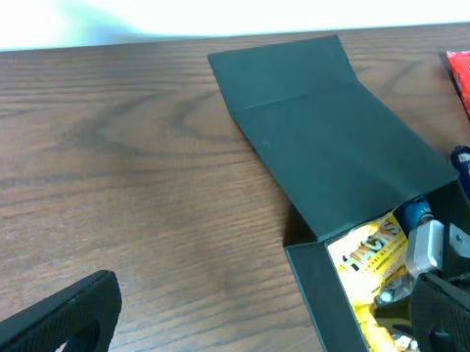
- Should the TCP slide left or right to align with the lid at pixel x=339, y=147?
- right
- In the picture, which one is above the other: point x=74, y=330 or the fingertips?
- the fingertips
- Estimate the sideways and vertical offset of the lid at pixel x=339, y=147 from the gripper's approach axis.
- right: 8.5cm, down: 5.4cm
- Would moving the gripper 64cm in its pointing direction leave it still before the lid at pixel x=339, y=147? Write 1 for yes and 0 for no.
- 0
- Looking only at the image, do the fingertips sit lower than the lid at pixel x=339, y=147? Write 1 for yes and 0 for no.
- 1
